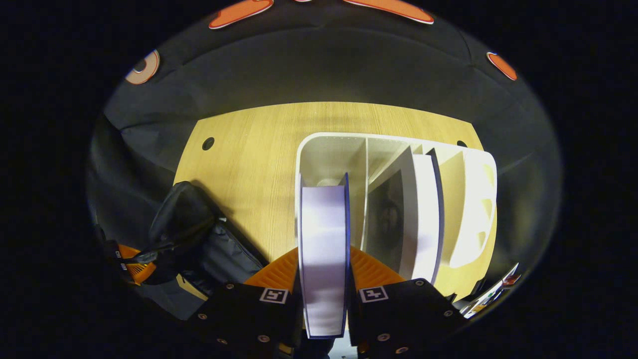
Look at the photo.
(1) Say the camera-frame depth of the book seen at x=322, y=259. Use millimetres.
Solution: 102 millimetres
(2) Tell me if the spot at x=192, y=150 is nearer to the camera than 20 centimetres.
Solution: No
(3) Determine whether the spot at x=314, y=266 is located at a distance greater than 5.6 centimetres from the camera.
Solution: Yes
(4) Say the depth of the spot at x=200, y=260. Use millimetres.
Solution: 282 millimetres
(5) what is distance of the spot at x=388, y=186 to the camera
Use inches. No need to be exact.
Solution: 7 inches
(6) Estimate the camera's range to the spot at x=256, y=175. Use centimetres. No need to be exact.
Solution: 38 centimetres
